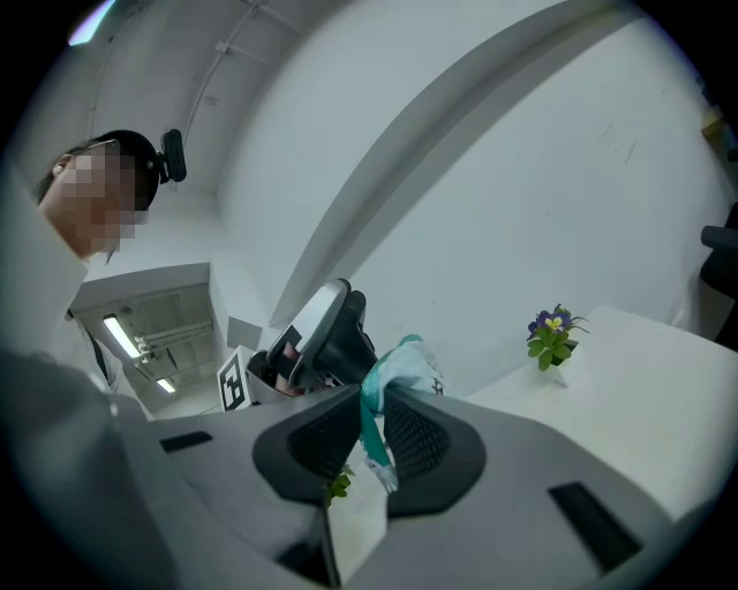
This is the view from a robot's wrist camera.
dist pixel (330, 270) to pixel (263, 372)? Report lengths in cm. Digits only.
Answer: 67.1
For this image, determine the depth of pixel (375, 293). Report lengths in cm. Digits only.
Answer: 67.6
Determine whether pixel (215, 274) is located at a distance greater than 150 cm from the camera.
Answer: No.
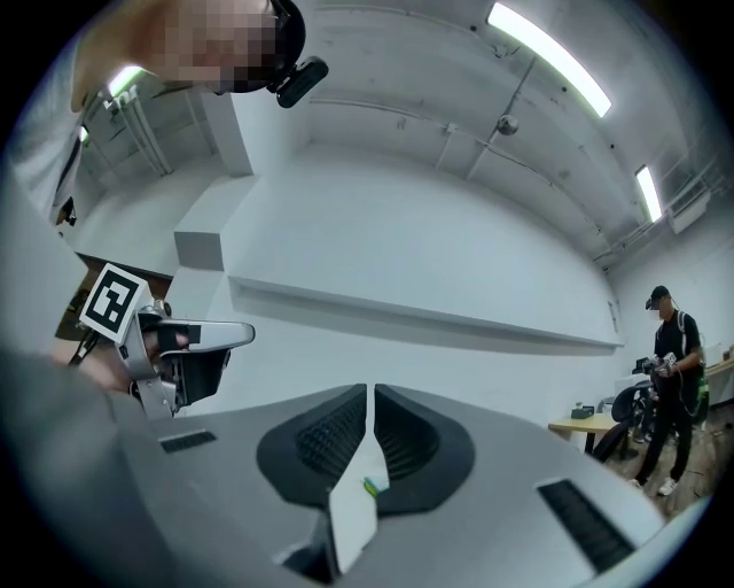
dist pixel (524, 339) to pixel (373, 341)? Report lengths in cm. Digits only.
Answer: 119.7
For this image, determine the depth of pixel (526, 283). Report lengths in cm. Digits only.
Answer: 106.8
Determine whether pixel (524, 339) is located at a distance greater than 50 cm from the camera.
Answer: Yes.
